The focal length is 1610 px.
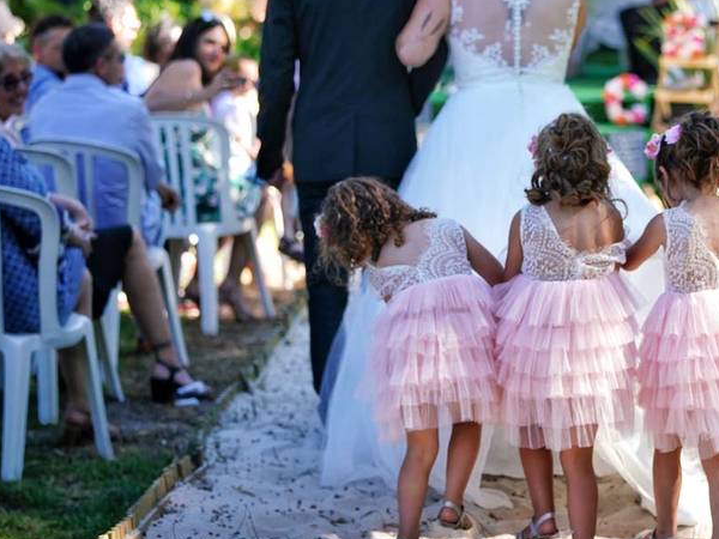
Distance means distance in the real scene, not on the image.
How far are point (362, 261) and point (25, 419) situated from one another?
5.49ft

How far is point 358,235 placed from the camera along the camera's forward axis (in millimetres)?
4577

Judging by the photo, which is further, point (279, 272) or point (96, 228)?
point (279, 272)

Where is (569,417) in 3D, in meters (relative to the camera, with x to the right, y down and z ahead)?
(0.57, 0.40, 4.39)

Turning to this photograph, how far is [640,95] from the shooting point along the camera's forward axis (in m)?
12.8

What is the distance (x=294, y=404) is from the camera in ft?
22.3

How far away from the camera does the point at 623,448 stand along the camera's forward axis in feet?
16.5

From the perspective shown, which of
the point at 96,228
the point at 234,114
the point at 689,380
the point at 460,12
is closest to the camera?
the point at 689,380

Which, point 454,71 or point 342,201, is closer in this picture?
point 342,201

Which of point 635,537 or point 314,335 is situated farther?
point 314,335

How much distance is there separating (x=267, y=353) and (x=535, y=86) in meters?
2.74

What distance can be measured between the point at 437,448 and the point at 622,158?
105 inches

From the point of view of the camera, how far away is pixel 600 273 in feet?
14.7

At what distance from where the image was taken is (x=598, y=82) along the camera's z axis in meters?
15.0

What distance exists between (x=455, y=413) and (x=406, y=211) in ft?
1.96

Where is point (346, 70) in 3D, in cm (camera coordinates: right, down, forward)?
(-4, -70, 564)

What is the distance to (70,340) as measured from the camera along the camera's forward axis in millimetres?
5762

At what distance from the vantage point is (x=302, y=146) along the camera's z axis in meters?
5.71

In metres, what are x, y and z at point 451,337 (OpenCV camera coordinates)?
(0.26, 0.19, 4.51)

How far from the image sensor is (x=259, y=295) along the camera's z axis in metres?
8.88

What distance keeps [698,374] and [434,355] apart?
2.39 feet

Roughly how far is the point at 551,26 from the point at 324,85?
838 millimetres

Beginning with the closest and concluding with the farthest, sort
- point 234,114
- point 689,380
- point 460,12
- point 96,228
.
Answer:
point 689,380 < point 460,12 < point 96,228 < point 234,114
